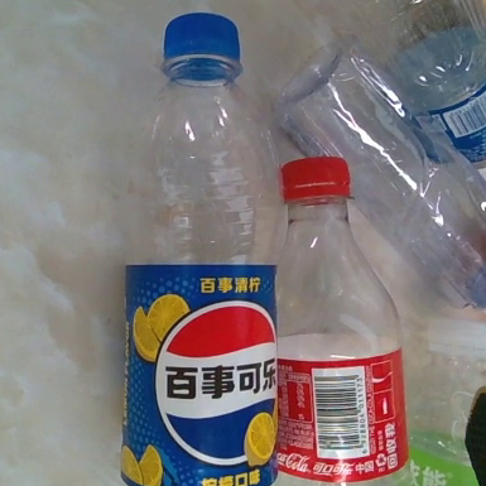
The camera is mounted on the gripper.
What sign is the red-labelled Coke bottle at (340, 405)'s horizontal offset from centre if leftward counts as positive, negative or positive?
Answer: Negative.
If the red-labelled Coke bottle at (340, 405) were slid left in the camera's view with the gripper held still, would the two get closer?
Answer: Yes.
